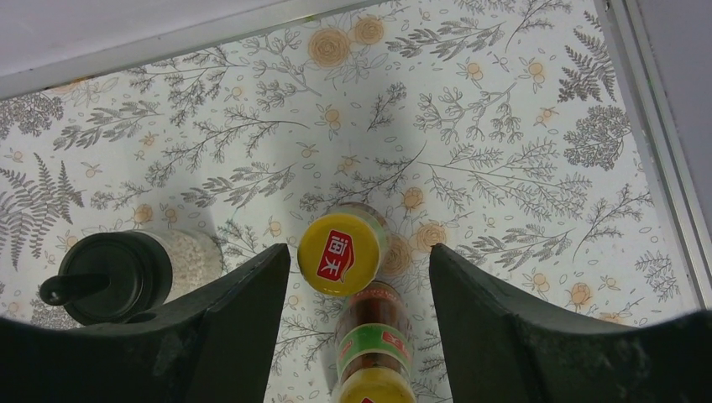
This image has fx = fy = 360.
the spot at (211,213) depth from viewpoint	33.8 cm.
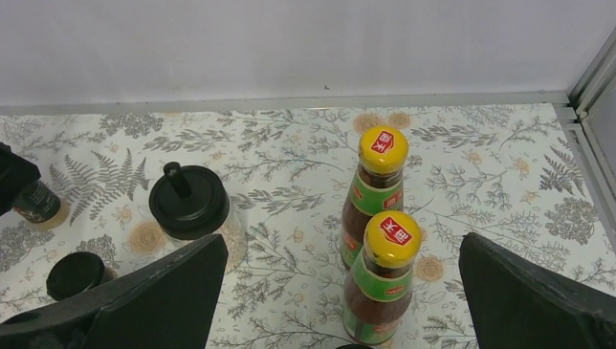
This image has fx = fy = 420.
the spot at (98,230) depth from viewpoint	46.4 cm.
